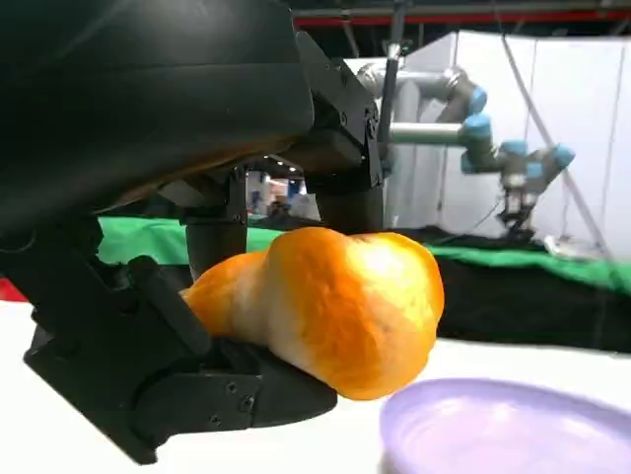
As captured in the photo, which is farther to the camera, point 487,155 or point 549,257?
point 487,155

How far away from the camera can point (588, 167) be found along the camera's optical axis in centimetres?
185.1

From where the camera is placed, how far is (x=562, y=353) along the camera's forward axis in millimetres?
492

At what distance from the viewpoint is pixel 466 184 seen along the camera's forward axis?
190.1cm

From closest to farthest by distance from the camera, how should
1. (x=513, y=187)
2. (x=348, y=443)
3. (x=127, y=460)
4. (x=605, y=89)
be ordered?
(x=127, y=460)
(x=348, y=443)
(x=513, y=187)
(x=605, y=89)

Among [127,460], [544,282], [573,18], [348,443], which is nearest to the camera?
[127,460]

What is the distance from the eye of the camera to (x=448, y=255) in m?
0.812

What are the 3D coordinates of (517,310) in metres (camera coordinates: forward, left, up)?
(0.748, -0.380, -0.140)

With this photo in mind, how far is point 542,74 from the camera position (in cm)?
186.4

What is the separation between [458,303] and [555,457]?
0.554 metres

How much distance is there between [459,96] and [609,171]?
87.9cm

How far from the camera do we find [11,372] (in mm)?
314

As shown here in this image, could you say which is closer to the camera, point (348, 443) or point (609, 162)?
point (348, 443)

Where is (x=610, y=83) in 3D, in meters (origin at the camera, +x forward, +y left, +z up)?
(1.815, -1.372, 0.736)

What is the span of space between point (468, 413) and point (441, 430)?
1.40 inches

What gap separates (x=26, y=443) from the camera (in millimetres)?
223

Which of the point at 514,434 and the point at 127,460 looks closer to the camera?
the point at 127,460

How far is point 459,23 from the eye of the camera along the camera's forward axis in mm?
3776

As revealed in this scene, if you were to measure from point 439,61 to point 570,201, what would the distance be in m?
0.952

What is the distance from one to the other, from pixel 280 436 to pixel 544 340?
2.160 feet

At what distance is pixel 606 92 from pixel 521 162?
3.707ft

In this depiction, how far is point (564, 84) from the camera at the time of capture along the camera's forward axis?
1.851 metres

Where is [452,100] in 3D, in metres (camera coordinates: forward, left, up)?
(1.629, -0.553, 0.584)
